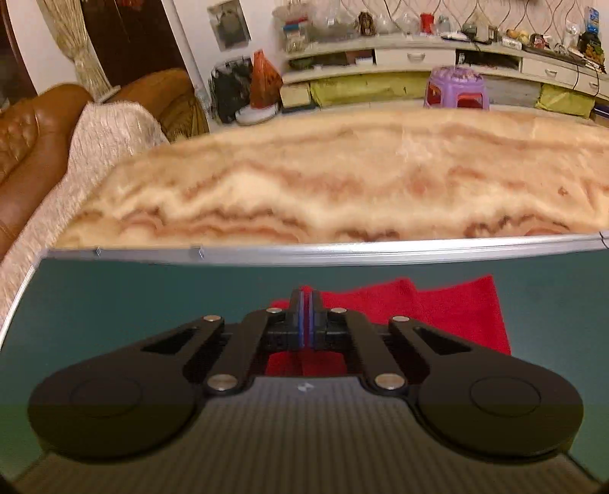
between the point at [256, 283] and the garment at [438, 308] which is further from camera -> the point at [256, 283]
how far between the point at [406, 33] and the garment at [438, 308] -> 1.83 m
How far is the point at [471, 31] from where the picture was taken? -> 1.23 m
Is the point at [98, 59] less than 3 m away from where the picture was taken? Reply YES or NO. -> YES
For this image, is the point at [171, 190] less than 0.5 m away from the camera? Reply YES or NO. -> YES
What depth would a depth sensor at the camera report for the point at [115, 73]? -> 1.85 m
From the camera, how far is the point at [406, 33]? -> 1.36 m
